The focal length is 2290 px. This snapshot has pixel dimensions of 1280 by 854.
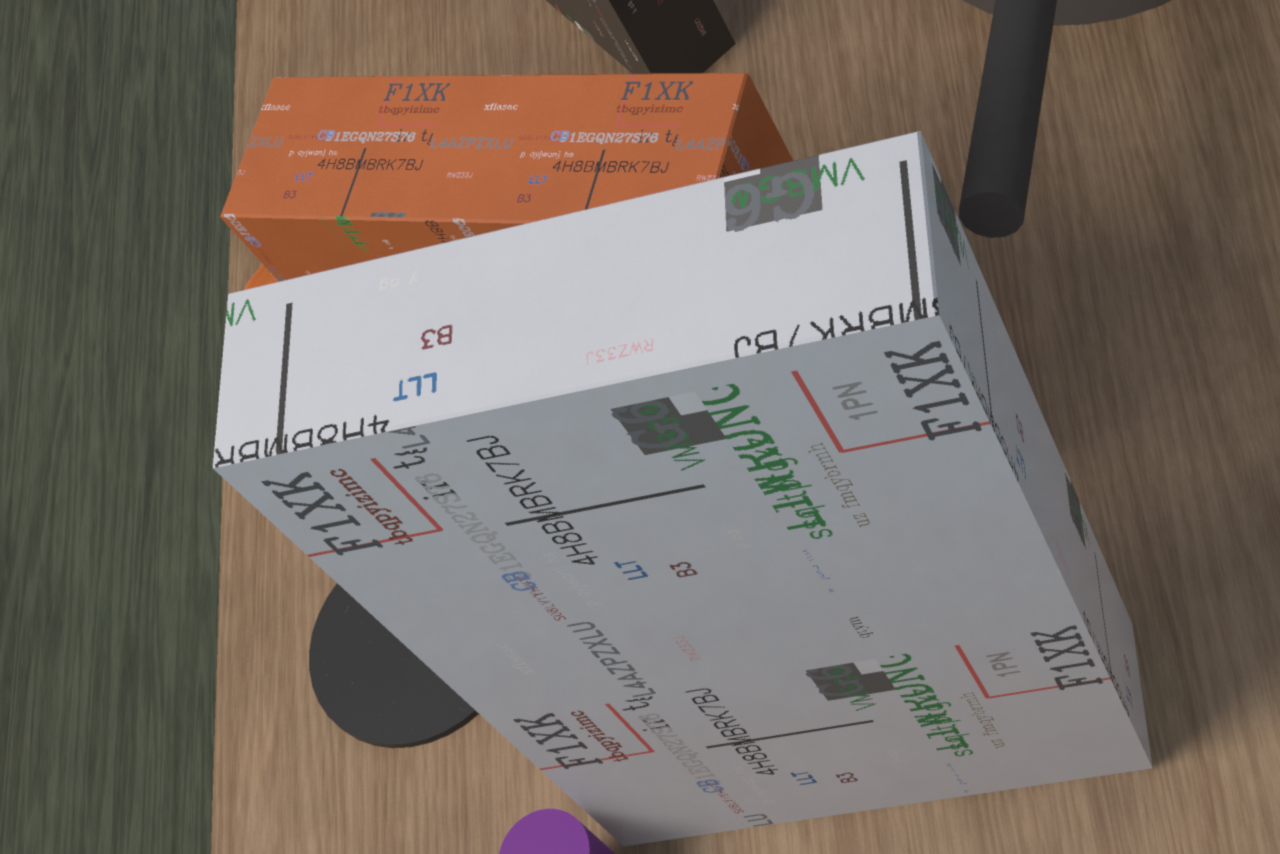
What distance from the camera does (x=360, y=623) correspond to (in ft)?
2.983

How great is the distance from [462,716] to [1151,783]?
26.1 centimetres

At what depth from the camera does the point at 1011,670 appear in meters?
0.700

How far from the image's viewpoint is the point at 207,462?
5.772 ft

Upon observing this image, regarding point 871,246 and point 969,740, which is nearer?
point 871,246

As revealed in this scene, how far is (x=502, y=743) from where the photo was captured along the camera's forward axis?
0.865 meters

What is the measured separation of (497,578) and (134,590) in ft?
3.328

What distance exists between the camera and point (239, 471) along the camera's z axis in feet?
1.924

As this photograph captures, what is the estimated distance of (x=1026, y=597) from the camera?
2.156 ft

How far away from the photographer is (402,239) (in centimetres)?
72.8

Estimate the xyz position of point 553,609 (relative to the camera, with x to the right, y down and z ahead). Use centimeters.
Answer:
(-2.5, 5.2, 65.8)

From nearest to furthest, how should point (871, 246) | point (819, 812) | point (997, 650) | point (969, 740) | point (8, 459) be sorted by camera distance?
point (871, 246) < point (997, 650) < point (969, 740) < point (819, 812) < point (8, 459)

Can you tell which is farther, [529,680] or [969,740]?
[969,740]

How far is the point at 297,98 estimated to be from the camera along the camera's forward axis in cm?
75.8

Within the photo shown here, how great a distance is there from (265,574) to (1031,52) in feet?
1.238

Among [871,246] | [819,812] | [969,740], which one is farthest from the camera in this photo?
[819,812]

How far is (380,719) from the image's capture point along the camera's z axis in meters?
0.884

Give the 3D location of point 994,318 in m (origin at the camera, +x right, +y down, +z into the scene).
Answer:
(0.095, -0.029, 0.617)

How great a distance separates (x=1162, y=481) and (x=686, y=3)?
0.292 m

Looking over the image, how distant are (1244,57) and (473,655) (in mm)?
414

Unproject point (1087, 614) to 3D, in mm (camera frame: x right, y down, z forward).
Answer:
(134, 56, 684)

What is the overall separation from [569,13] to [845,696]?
41.7 cm
